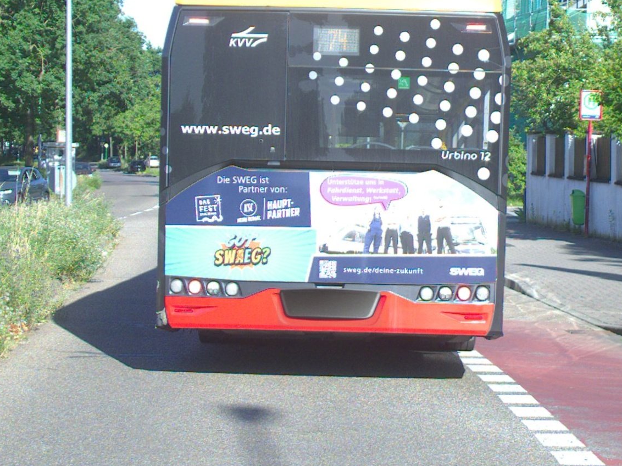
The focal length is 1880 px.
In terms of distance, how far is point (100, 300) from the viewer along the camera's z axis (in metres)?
21.4

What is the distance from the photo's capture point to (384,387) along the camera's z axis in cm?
1407

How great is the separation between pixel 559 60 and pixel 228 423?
105ft

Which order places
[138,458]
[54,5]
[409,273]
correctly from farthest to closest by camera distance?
[54,5] → [409,273] → [138,458]

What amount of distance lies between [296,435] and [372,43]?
3257 millimetres

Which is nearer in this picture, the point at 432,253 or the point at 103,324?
the point at 432,253

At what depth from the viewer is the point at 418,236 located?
13258 millimetres

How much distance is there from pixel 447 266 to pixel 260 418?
1923 mm

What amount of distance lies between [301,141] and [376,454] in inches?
128

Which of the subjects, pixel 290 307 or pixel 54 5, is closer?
pixel 290 307

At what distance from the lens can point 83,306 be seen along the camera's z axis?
20670 millimetres

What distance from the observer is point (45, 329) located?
56.7ft

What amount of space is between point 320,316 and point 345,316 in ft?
0.60

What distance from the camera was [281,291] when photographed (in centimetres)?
1332

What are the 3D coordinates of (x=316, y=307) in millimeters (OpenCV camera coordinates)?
(39, 525, 13369)

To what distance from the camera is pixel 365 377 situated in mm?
14586

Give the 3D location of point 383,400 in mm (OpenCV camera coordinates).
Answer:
(507, 1169, 13228)

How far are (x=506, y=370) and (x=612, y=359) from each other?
5.33 feet

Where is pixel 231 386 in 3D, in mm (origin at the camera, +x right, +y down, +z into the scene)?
(-586, 1120, 13819)

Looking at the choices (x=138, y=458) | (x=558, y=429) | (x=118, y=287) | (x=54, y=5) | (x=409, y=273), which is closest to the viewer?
(x=138, y=458)

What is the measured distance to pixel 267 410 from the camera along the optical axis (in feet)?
41.1

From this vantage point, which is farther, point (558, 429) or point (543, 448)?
point (558, 429)

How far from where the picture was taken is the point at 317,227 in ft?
43.6
